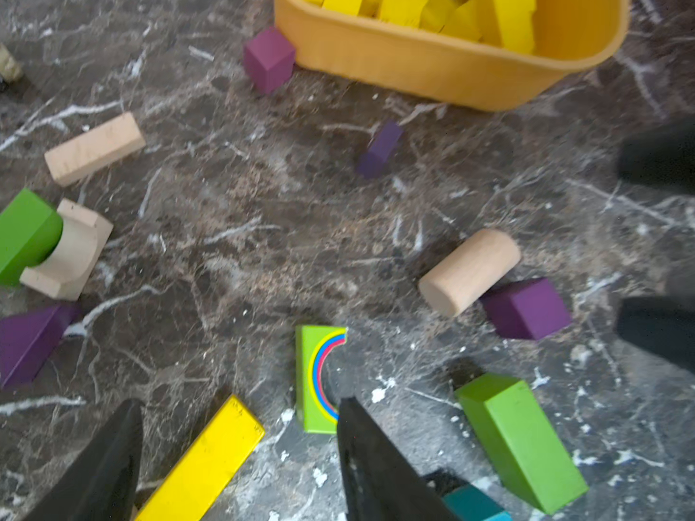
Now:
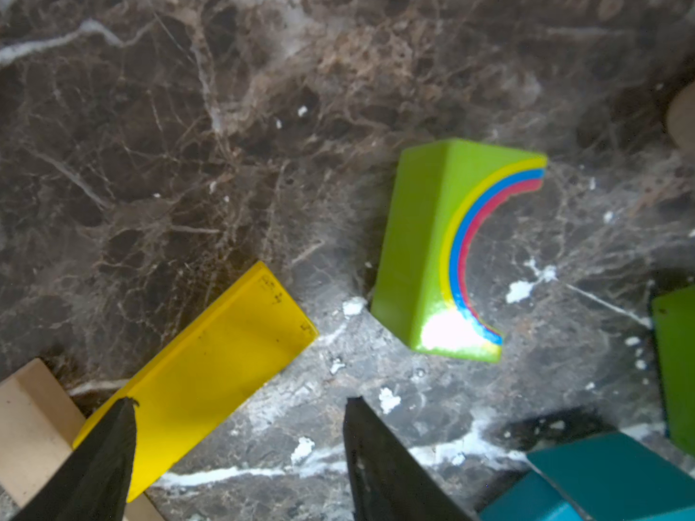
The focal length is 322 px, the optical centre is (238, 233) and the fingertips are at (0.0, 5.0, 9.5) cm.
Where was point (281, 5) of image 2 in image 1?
[229, 267]
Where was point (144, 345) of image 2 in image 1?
[172, 453]
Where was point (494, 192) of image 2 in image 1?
[324, 348]
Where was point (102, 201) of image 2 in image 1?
[149, 370]
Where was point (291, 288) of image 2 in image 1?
[251, 407]
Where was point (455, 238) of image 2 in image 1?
[313, 371]
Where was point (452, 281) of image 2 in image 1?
[316, 393]
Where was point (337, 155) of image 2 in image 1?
[265, 331]
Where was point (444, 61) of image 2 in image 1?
[307, 281]
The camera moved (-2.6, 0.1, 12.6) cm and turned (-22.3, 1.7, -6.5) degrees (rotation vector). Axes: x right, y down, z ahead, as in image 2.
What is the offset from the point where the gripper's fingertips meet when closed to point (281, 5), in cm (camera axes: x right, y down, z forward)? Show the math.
Match in image 1: (229, 267)
Lens distortion: small, but non-square pixels can throw off triangulation
Estimated depth ~ 10.8 cm
Right of the camera ~ 1.4 cm
Down from the camera ~ -7.2 cm
From the fingertips = (right, down, depth) - fingertips = (1.4, -7.2, 10.8) - (0.0, 5.0, 9.5) = (1.4, -12.2, 1.3) cm
Between the fingers? no
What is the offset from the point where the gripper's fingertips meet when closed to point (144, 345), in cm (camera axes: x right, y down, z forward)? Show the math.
Match in image 1: (172, 453)
Lens distortion: small, but non-square pixels can throw off triangulation
Estimated depth ~ 12.3 cm
Right of the camera ~ -3.6 cm
Down from the camera ~ 4.0 cm
From the fingertips = (right, down, depth) - fingertips = (-3.6, 4.0, 12.3) - (0.0, 5.0, 9.5) = (-3.6, -1.0, 2.8) cm
Between the fingers? no
